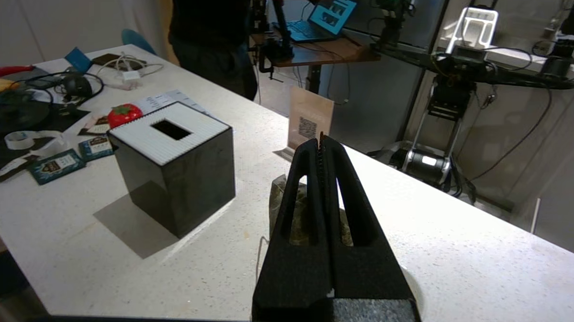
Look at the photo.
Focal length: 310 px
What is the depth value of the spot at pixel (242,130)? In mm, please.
Roughly 784mm.
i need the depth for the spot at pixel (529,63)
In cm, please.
About 118.8cm from the camera.
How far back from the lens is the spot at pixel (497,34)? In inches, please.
Approximately 65.3in.
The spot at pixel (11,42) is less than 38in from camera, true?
no
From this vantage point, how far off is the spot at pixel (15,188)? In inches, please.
23.3in from the camera.
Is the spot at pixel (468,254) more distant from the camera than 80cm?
no
